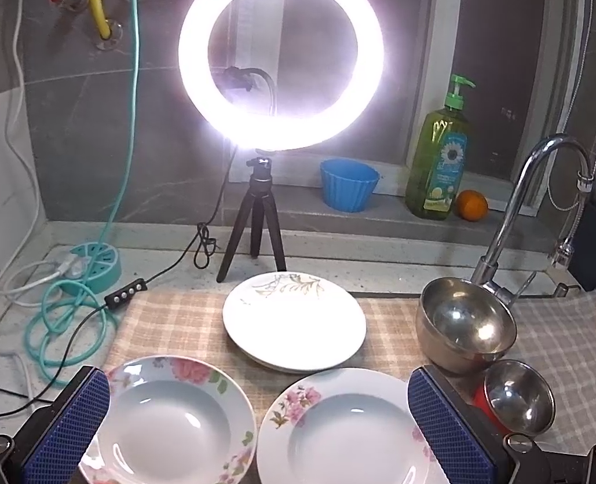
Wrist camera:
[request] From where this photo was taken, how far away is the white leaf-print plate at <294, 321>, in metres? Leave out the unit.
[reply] 0.468
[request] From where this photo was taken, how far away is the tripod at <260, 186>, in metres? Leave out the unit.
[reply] 0.495
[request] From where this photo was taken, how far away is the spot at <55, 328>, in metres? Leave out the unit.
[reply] 0.397
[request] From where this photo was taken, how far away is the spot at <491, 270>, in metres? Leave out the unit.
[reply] 0.532
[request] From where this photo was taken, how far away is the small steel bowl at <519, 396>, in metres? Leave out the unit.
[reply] 0.359
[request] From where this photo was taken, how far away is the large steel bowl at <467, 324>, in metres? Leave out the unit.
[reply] 0.450
